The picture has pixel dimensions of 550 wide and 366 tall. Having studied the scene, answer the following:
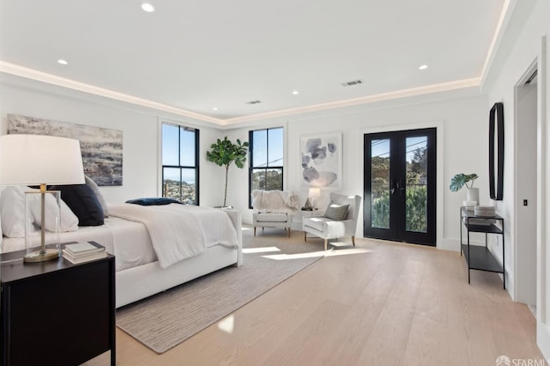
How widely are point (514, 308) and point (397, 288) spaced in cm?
98

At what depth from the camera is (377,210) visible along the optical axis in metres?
5.27

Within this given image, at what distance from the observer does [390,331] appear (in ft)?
7.02

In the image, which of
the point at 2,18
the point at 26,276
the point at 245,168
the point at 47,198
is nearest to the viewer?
the point at 26,276

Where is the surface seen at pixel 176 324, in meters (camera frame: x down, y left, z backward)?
(1.15, 0.79, -2.21)

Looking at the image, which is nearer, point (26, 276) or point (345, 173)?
point (26, 276)

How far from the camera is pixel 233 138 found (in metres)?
7.21

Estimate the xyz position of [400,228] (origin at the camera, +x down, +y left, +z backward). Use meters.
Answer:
(0.84, -2.29, -5.02)

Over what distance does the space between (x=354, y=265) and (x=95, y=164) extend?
14.8 ft

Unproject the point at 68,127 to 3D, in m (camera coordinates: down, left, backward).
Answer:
(-0.89, 3.31, -4.37)

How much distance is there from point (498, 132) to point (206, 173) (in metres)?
5.72

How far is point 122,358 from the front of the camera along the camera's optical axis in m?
1.81

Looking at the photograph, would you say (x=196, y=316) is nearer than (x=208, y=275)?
Yes

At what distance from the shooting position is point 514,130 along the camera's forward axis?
271 centimetres

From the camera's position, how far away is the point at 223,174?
24.2ft

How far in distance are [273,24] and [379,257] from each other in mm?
3408

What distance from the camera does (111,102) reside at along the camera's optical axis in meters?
4.82

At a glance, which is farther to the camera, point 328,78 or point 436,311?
point 328,78

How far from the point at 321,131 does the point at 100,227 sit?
4.53 meters

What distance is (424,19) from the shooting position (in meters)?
2.66

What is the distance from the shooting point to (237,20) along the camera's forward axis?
268 centimetres

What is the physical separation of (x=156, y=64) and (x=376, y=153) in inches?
159

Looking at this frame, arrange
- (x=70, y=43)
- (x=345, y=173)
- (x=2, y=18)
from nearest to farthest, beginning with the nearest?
(x=2, y=18), (x=70, y=43), (x=345, y=173)
